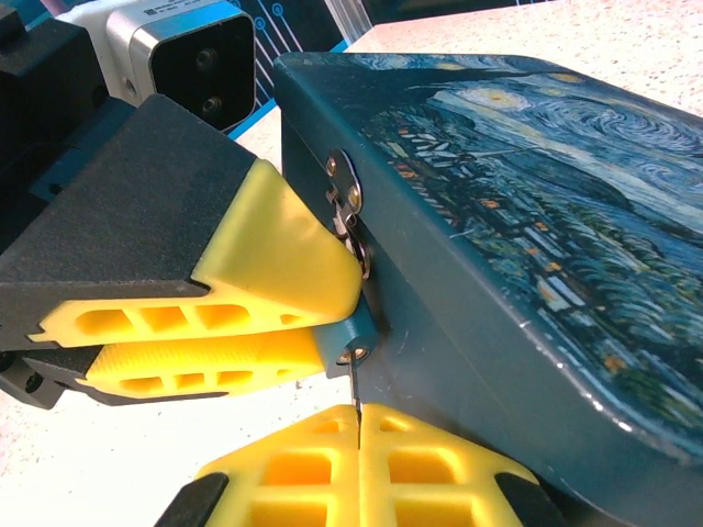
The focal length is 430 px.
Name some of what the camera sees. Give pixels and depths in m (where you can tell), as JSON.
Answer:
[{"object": "Starry Night tin box", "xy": [527, 220], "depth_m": 0.075}, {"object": "padlock", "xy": [355, 339], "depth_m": 0.098}, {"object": "key", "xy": [356, 393]}]

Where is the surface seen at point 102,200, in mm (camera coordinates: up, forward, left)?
(13, 83, 49)

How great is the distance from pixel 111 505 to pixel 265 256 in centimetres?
25.7

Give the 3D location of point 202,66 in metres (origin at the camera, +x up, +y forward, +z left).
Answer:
(0.068, 0.143, 0.051)

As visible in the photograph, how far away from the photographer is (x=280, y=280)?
8.8cm

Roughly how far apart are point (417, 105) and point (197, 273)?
0.246 ft

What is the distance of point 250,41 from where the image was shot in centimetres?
15.2

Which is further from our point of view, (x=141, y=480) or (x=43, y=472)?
(x=43, y=472)

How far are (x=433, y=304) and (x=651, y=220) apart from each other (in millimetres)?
44

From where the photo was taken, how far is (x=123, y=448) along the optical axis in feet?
0.941

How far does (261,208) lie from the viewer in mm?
92

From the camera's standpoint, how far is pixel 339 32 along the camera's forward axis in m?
0.729

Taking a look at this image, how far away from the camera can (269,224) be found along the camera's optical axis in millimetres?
91

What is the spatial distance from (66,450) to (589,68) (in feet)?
1.585

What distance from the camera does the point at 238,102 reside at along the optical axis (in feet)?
0.542

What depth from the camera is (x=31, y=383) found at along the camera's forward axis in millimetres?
113

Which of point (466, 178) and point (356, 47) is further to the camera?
point (356, 47)
